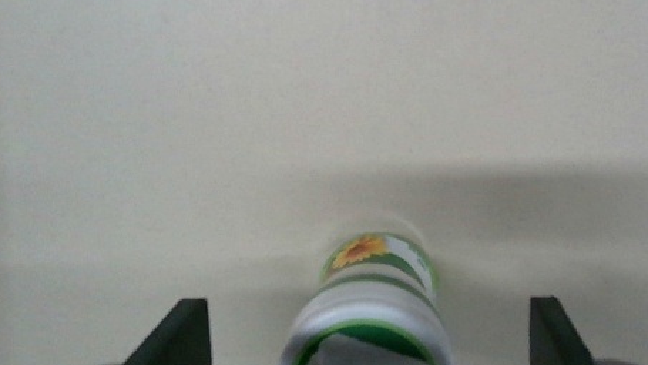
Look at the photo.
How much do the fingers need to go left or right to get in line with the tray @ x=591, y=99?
Right by 91 millimetres.
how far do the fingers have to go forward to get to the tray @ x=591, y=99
Approximately 95 millimetres.
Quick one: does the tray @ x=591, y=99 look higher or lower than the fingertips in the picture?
Higher.
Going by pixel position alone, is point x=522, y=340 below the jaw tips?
Yes.
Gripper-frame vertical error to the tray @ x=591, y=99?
Up by 48 millimetres.
